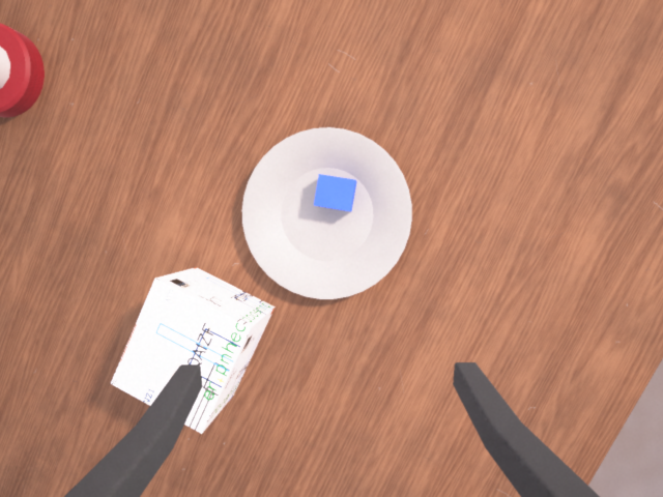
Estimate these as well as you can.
- Going by depth from the camera, is the box near <193, 334> the nearer one relative to the spot at pixel <141, 0>?
- yes
- Estimate the camera's range to the block near <335, 193>. [cm] Tell me briefly.
- Depth: 37.1 cm.
- In terms of distance to the camera, which is greater: the spot at pixel <163, 324> or the spot at pixel <113, 294>? Tell me briefly.
- The spot at pixel <113, 294> is further away.
- is the camera less than 20 cm away from the plate near <324, 235>
- no
- Is the gap between the camera and the spot at pixel <227, 163> smaller than 20 cm?
- no
- How far back from the lens is the spot at pixel <235, 108> in cm? Tell me briefly.
- Depth: 40.0 cm.
- Which is further off, the spot at pixel <319, 69> or the spot at pixel <29, 432>? Tell me briefly.
- The spot at pixel <29, 432>.
